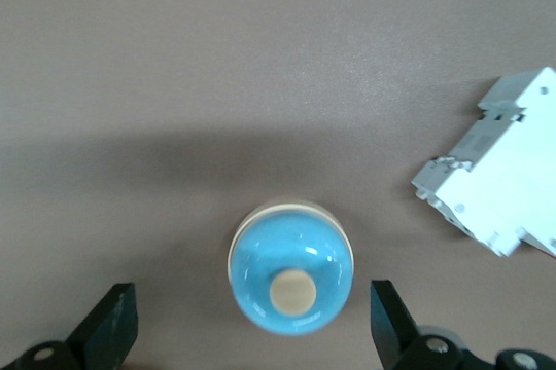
I'd like the distance from the camera to the round blue bell.
The round blue bell sits about 17.1 cm away.

Measure the width of the round blue bell from the image.
5.7 cm wide.

